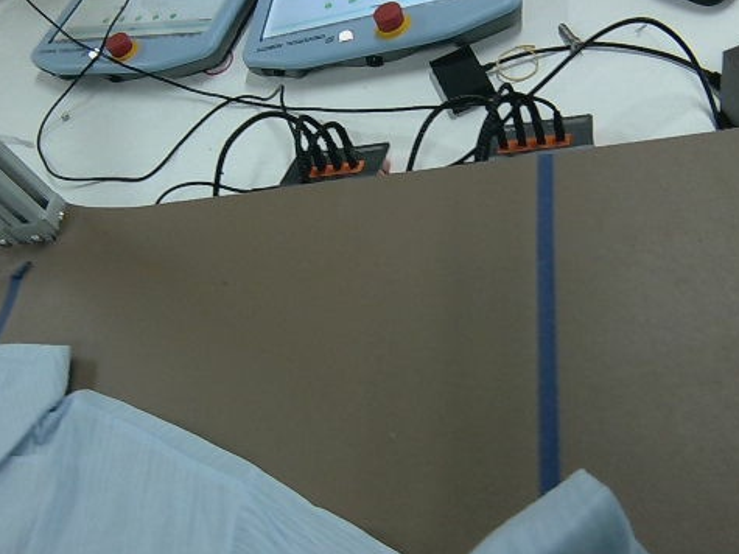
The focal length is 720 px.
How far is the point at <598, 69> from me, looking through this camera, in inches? Approximately 24.6 in
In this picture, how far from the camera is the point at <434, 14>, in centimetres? Approximately 69.6 cm
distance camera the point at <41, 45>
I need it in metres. Approximately 0.925 m
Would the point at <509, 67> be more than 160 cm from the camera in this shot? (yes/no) No
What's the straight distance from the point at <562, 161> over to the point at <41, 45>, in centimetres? Approximately 75.5 cm
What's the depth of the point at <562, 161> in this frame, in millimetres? Approximately 453 mm
